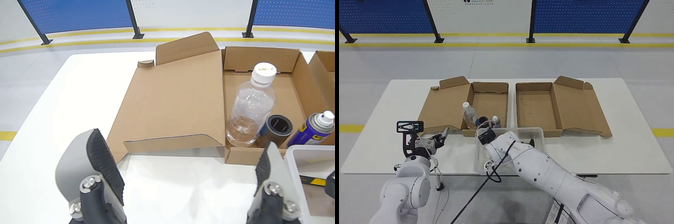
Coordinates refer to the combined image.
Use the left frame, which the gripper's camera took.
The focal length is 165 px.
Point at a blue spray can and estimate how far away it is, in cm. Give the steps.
Position in the image: (314, 130)
Edges: (304, 123), (321, 141)
Size in the image = sqrt((321 - 304)^2 + (141 - 123)^2) = 25 px
Physical size ≈ 4.4 cm
Distance = focal length * physical size / size in the image = 165 * 4.4 / 25 = 29.0 cm
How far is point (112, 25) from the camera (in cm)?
217.2
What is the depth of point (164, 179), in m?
0.336
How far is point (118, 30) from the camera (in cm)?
224.6
